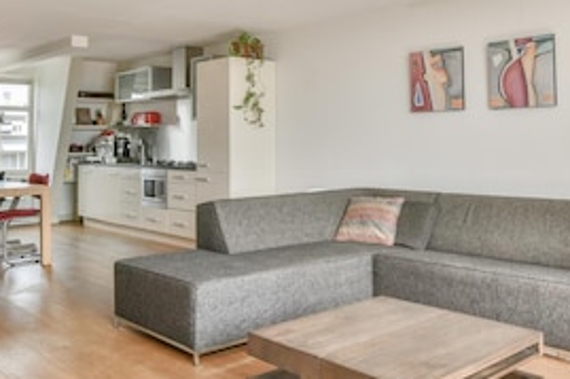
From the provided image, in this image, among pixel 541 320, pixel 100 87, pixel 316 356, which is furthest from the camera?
pixel 100 87

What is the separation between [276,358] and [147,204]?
202 inches

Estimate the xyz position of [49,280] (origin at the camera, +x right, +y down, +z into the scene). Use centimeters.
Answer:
(-191, 72, 522)

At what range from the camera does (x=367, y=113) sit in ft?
18.1

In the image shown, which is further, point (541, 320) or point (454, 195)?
point (454, 195)

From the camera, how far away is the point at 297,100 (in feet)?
20.4

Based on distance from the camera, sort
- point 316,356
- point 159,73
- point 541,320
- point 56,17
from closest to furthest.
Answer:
point 316,356
point 541,320
point 56,17
point 159,73

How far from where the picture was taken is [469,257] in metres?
3.95

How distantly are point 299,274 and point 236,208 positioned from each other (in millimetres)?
697

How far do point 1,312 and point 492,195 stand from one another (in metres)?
3.43

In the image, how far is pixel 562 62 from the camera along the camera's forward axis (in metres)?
4.19

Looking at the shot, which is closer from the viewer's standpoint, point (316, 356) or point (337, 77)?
point (316, 356)

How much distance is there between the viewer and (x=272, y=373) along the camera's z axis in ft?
9.80

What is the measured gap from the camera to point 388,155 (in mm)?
5384

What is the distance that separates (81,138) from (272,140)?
3.86 m

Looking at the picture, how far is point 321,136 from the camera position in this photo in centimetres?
600

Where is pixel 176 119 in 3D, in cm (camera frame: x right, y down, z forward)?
(-135, -89, 781)

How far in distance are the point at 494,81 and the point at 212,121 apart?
2.97 meters

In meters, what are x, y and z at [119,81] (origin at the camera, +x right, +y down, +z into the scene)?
(-2.22, -1.47, 8.39)

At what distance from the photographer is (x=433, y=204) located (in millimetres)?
4428

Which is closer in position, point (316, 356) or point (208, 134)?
point (316, 356)

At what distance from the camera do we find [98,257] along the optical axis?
6.26m

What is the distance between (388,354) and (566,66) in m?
2.76
